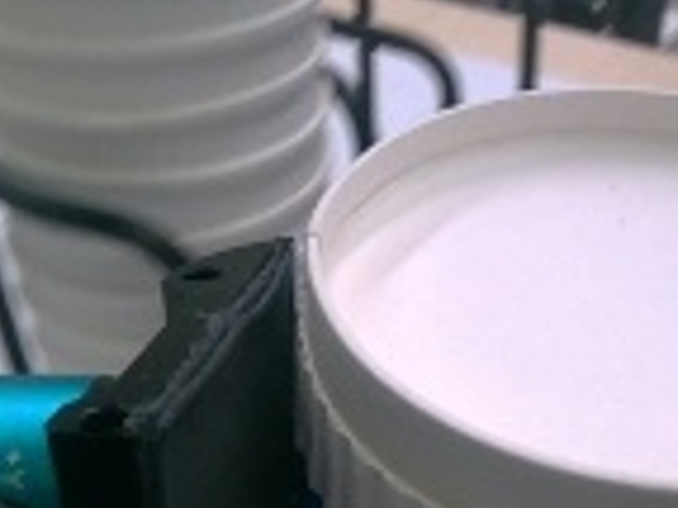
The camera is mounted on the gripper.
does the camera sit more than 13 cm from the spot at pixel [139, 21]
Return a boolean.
true
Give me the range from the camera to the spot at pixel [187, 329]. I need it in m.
0.09 m
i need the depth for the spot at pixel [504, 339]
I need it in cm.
8 cm
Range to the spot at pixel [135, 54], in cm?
21 cm
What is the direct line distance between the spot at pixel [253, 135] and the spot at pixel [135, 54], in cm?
3 cm
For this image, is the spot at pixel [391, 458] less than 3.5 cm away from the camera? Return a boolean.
false
